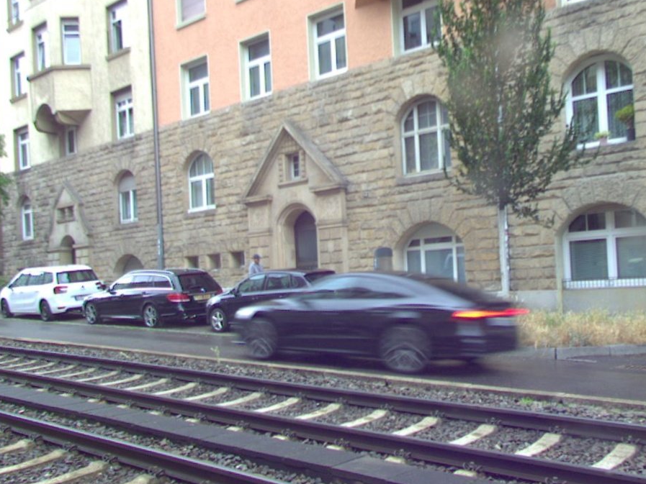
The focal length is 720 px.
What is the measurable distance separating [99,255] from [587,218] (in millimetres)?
19882

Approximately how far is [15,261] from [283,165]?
59.8 feet

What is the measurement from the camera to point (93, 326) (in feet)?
67.3

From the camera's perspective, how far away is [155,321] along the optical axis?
18.5m

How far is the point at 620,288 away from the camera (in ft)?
50.7

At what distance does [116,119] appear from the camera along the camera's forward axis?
2879 centimetres

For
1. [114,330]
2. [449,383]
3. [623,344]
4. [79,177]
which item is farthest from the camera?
[79,177]

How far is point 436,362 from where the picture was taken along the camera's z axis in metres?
9.49

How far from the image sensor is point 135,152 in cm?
2755

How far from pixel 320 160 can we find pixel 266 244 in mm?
3266

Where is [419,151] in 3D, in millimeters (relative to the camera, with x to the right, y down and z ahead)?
(2585, -2357, 19268)

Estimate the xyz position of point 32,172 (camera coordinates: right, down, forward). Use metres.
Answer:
(-13.09, -3.03, 32.91)

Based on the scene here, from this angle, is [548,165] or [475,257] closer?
[548,165]

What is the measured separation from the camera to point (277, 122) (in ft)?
73.3

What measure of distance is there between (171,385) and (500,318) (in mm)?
4605

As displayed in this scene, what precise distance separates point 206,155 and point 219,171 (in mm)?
930

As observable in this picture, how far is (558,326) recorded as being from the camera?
8.92 meters

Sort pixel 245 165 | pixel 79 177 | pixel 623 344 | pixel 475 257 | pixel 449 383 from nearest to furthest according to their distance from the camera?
pixel 449 383 → pixel 623 344 → pixel 475 257 → pixel 245 165 → pixel 79 177

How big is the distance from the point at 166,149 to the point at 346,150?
858cm

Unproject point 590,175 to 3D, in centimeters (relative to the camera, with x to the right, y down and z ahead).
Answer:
(587, -143, 1572)

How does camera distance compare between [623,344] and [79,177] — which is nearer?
[623,344]

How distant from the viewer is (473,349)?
29.5 feet

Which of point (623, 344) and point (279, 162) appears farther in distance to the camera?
point (279, 162)
